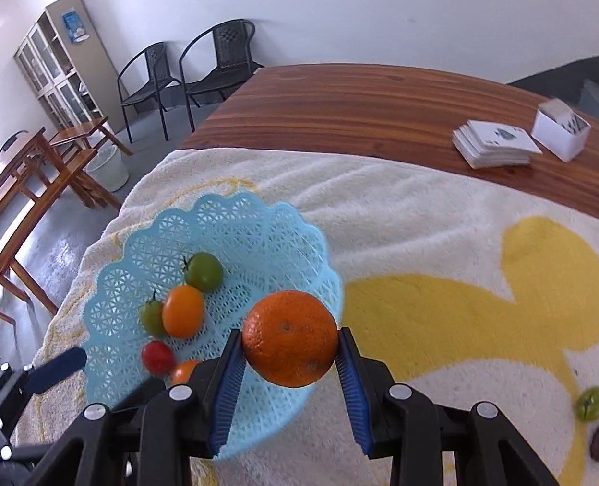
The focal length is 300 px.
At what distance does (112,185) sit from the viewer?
1.79 metres

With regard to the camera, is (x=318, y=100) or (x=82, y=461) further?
(x=318, y=100)

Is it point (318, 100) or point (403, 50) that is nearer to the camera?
point (318, 100)

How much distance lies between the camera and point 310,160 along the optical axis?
0.34 metres

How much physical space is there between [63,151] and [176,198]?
3.11 m

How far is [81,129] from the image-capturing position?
191.3cm

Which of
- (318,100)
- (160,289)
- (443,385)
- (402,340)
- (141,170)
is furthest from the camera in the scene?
(141,170)

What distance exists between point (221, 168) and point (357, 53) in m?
1.64

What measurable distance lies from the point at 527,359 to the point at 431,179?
8.05 inches

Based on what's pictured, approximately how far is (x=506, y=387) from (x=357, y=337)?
0.13 m

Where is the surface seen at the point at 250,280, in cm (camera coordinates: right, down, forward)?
(-4.3, 3.2, 25.2)

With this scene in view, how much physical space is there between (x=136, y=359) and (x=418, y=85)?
576mm

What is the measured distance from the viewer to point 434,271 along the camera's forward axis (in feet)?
0.75

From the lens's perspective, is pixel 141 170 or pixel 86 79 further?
pixel 86 79

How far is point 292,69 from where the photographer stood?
57.8 centimetres

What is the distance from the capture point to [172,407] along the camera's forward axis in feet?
0.21

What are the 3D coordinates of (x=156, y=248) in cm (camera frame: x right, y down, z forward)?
(-13.4, 0.4, 25.4)

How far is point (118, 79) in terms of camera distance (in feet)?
6.78

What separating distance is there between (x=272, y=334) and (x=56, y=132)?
4.66 metres

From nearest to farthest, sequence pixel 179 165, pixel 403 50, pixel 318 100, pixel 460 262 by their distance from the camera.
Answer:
pixel 460 262
pixel 179 165
pixel 318 100
pixel 403 50

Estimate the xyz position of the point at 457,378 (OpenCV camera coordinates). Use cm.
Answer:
(11.4, 9.5, 17.3)

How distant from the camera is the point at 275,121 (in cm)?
43.2

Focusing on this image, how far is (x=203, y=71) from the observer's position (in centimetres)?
199.5
